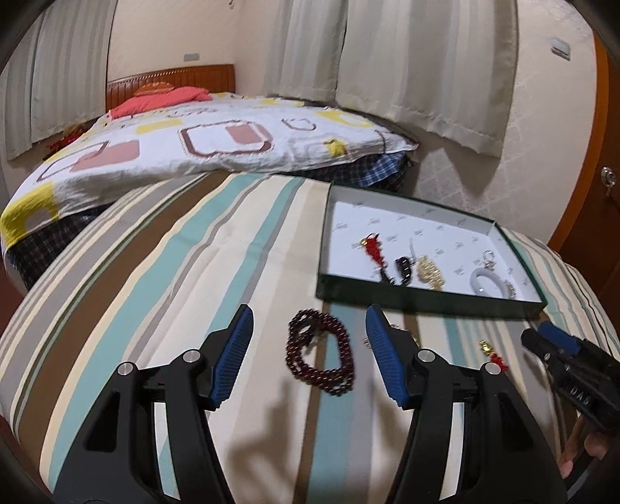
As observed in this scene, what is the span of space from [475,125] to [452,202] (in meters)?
0.37

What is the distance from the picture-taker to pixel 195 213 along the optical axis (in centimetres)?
32.1

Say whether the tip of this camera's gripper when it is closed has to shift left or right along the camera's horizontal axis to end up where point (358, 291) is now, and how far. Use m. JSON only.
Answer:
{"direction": "right", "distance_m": 0.044}

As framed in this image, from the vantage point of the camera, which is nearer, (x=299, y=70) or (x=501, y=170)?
(x=501, y=170)

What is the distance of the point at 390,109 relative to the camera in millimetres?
841

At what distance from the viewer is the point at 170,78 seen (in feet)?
5.15

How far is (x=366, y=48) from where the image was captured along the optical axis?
0.79 metres

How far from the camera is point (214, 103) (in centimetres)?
130.9

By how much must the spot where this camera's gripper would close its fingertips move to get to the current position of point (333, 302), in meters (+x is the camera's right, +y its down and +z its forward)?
(0.022, 0.016, 0.094)

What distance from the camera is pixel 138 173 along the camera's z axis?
1.280 ft

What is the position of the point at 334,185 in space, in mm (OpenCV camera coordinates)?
(39, -103, 368)

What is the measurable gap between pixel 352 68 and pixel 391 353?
127.6cm

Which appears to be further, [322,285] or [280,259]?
[280,259]

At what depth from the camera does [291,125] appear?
2.384ft

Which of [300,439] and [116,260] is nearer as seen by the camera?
[300,439]

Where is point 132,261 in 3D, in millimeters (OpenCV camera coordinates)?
(-214, 13, 229)

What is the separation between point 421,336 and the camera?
0.659 feet

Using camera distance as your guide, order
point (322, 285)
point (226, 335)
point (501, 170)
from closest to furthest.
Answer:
point (226, 335) < point (322, 285) < point (501, 170)

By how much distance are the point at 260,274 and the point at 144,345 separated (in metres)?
0.14

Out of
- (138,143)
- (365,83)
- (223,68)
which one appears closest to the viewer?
(138,143)

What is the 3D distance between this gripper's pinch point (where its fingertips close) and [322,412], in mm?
82

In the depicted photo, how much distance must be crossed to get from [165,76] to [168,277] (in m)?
2.49

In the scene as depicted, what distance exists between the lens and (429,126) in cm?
80.5

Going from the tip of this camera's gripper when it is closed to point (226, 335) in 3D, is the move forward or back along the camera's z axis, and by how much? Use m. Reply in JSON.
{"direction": "back", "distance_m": 0.042}

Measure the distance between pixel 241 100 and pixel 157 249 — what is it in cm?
153.9

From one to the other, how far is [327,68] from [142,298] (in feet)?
4.40

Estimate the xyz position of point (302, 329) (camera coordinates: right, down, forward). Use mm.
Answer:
(-6, 66, 193)
